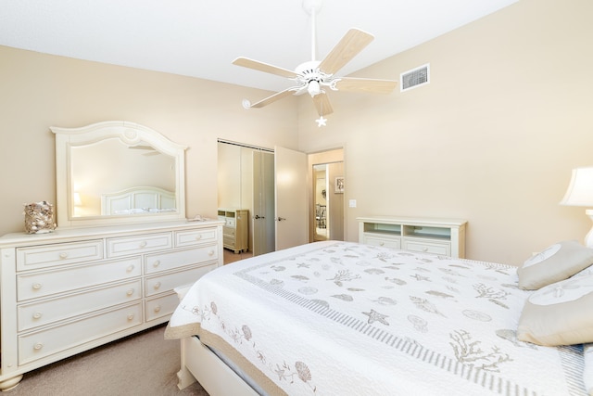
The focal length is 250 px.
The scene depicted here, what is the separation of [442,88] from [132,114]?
3369 millimetres

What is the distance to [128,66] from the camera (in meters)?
2.60

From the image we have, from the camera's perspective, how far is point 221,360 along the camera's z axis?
1327 mm

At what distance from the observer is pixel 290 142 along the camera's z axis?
4.16m

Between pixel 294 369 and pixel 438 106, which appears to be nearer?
pixel 294 369

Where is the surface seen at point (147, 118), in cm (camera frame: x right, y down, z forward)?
(-164, -88, 272)

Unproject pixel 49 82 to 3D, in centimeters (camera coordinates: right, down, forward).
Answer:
(-223, -104, 222)

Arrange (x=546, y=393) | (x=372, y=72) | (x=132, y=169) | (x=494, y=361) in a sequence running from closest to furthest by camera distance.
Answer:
1. (x=546, y=393)
2. (x=494, y=361)
3. (x=132, y=169)
4. (x=372, y=72)

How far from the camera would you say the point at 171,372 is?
1.78 m

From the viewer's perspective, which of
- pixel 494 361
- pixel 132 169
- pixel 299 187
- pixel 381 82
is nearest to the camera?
pixel 494 361

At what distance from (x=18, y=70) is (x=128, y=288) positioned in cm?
209

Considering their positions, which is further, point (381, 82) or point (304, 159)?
point (304, 159)

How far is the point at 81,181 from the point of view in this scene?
2.32 metres

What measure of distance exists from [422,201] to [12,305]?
145 inches

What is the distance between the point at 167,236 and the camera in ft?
7.80

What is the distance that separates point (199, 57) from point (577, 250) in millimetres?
3330

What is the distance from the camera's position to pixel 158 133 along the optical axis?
9.06ft

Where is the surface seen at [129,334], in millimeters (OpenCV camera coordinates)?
(-1473, 1199, 2166)

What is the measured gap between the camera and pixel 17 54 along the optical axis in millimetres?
2098

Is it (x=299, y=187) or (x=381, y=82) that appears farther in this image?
(x=299, y=187)

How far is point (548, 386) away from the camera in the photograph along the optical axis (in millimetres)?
620

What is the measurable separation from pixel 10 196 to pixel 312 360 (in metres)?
2.78

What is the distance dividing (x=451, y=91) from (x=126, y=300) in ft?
12.4
